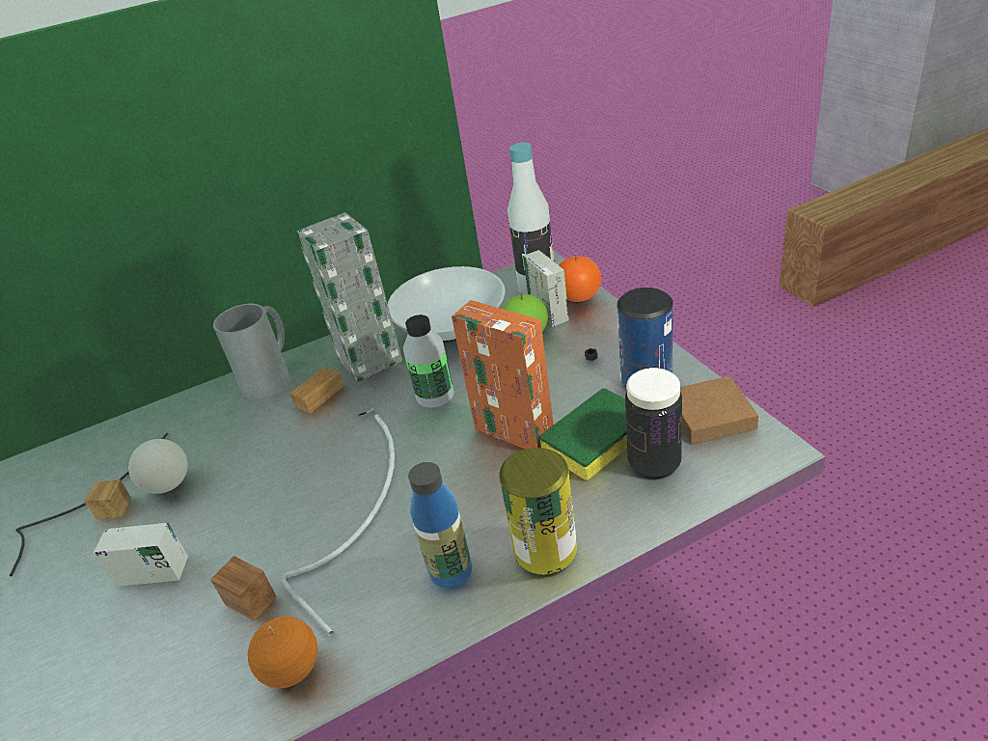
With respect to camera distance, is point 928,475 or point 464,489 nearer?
point 464,489

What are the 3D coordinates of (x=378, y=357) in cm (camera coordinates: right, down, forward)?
(-16.1, -1.8, 108.3)

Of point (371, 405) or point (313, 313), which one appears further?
point (313, 313)

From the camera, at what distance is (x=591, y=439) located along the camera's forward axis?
34.99 inches

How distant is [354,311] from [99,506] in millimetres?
387

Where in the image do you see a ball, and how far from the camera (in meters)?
(157, 466), 0.919 meters

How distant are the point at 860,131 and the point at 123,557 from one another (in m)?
2.477

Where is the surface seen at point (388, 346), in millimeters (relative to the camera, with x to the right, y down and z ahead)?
(-148, -33, 1083)

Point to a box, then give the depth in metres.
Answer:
(350, 294), 1.011 metres

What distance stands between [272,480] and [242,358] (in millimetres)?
190

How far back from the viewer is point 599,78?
3.967 metres

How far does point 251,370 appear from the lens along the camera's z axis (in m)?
1.055

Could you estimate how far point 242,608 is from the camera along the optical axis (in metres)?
0.784

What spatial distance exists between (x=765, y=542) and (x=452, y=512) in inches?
41.87

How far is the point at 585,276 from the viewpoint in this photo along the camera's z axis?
1.123 metres

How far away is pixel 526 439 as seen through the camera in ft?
3.013

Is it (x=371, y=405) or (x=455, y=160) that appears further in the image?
(x=455, y=160)

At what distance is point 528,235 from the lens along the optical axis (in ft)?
3.689

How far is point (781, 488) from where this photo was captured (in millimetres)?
851
